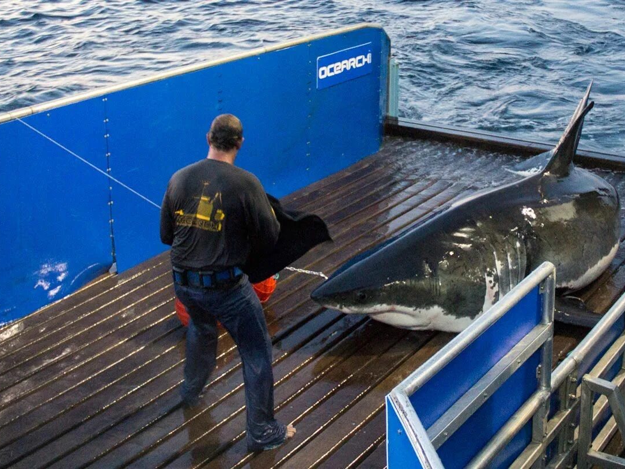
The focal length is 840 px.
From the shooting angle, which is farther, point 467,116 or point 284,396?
point 467,116

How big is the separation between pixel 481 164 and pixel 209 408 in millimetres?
5645

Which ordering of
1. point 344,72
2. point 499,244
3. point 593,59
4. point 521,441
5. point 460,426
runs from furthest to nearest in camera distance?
point 593,59 > point 344,72 > point 499,244 > point 521,441 > point 460,426

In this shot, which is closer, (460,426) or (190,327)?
(460,426)

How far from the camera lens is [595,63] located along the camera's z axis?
2187 cm

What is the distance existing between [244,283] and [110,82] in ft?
52.4

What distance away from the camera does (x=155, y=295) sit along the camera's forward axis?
275 inches

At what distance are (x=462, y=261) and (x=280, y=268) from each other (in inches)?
68.9

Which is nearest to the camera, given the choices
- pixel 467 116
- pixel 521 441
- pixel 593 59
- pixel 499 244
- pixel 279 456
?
pixel 521 441

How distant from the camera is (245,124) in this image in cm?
837

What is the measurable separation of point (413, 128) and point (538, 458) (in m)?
7.19

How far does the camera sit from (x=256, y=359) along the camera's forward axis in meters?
4.74

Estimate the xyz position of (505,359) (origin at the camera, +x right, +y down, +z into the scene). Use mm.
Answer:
(845, 549, 3655)

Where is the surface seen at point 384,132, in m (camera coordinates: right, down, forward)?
(0.95, -1.34, 11.06)

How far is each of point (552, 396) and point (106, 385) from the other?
301 centimetres

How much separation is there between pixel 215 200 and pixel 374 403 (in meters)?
1.85

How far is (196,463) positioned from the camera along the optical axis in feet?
16.1

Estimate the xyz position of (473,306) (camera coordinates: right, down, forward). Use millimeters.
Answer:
(1185, 529, 6154)

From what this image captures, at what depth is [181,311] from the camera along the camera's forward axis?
20.5ft

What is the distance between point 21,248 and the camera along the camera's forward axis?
21.6 ft

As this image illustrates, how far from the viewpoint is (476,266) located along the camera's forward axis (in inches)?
245

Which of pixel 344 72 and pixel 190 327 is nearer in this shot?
pixel 190 327

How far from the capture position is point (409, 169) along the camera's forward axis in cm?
990
